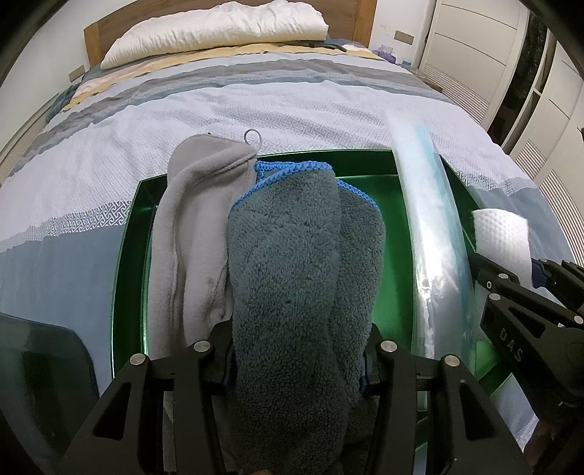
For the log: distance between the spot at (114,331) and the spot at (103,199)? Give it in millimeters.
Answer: Around 154 millimeters, point to point.
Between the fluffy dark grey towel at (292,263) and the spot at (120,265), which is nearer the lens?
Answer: The fluffy dark grey towel at (292,263), it seems.
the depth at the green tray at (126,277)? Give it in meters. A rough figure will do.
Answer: Around 0.11 meters.
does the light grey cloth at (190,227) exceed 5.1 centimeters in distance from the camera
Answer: yes
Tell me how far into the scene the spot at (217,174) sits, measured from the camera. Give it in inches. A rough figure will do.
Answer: Roughly 5 inches from the viewpoint.
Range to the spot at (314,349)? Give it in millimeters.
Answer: Approximately 66 millimeters.
